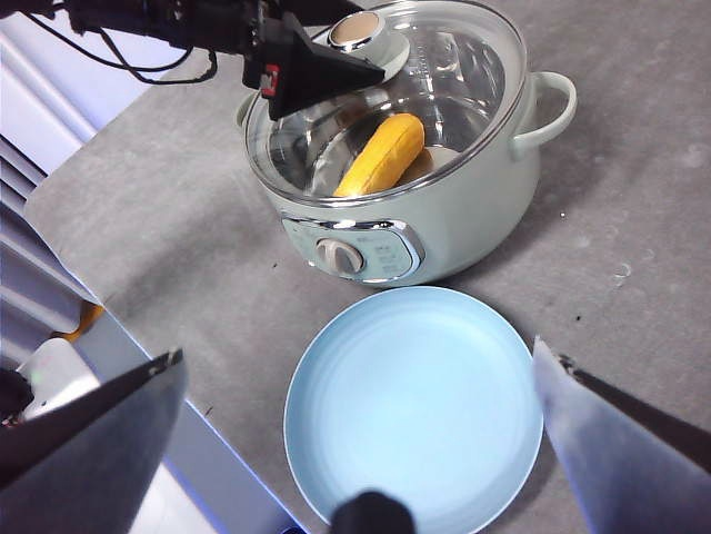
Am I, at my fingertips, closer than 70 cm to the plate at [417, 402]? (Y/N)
Y.
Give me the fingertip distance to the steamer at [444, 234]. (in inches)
Around 10.3 in.
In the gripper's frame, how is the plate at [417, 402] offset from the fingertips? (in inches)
1.7 in to the right, 6.7 in down and 8.4 in forward.
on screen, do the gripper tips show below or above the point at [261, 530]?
Above.
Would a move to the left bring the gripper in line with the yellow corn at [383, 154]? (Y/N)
N.
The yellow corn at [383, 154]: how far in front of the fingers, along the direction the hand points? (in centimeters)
Around 33.7 cm.
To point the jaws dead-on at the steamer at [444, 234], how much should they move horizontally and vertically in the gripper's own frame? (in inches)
2.4 in to the right and 1.7 in down.
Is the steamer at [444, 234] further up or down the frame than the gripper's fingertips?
Up.
